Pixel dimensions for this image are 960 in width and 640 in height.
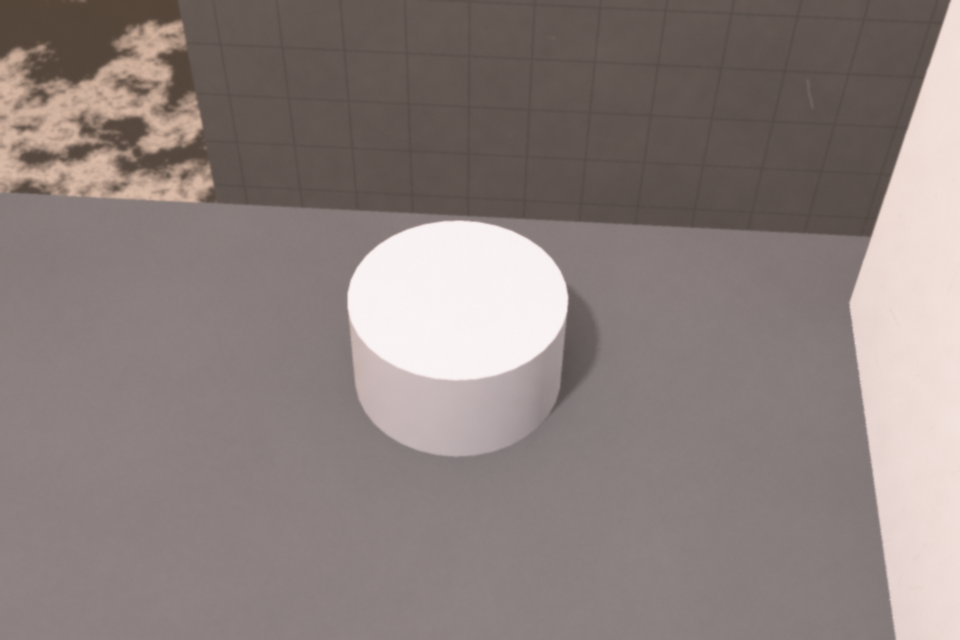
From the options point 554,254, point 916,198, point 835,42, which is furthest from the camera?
point 835,42

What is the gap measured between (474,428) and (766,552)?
0.053 metres

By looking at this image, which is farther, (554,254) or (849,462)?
(554,254)

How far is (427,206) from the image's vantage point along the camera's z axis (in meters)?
0.730

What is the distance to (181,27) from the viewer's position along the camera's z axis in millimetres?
1380

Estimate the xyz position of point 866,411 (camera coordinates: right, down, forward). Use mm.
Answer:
(70, 17, 225)

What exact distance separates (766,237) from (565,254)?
43 millimetres

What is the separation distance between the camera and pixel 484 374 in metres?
0.204

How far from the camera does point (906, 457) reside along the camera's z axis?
198 millimetres

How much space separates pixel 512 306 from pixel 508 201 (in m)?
0.513

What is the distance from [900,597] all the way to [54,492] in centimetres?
14.1

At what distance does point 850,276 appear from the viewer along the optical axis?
0.250m

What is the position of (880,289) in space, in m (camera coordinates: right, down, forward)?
(0.072, -0.005, 0.222)

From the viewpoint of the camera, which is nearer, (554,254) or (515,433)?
(515,433)

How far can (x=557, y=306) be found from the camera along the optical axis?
214 mm

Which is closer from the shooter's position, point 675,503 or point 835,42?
point 675,503

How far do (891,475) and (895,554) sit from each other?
0.014 meters

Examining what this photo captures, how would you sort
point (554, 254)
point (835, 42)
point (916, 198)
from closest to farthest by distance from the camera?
point (916, 198) < point (554, 254) < point (835, 42)

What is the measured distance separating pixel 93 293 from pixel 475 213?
496 millimetres

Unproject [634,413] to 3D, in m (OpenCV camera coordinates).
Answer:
(0.028, 0.017, 0.225)

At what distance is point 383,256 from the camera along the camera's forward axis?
8.75 inches

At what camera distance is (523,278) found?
21.9cm

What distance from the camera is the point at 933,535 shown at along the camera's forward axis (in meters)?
0.181
